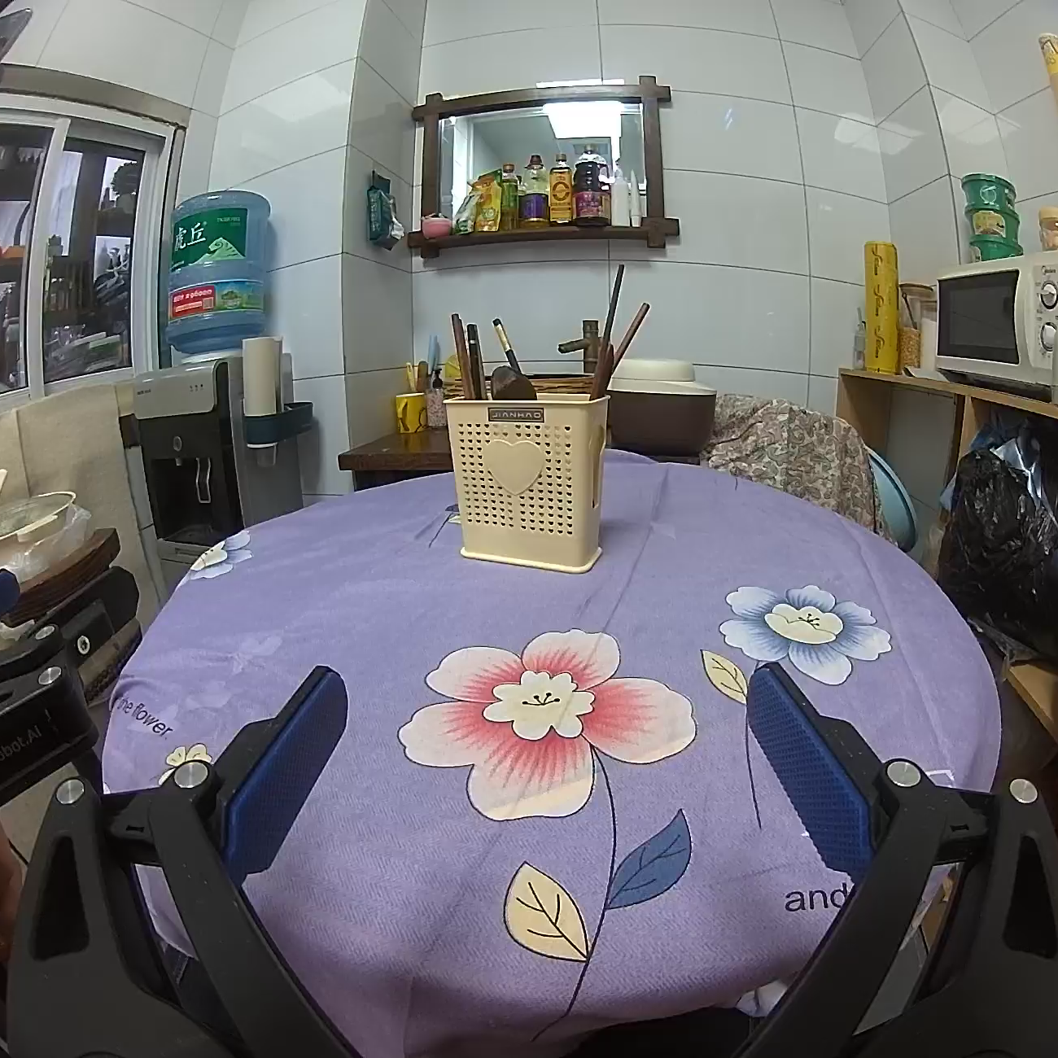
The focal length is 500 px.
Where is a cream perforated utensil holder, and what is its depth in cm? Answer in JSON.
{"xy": [530, 461], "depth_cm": 43.0}
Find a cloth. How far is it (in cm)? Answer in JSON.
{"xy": [530, 850], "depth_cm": 18.4}
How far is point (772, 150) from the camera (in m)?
1.05
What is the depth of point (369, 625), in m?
0.37
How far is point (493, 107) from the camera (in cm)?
111.1
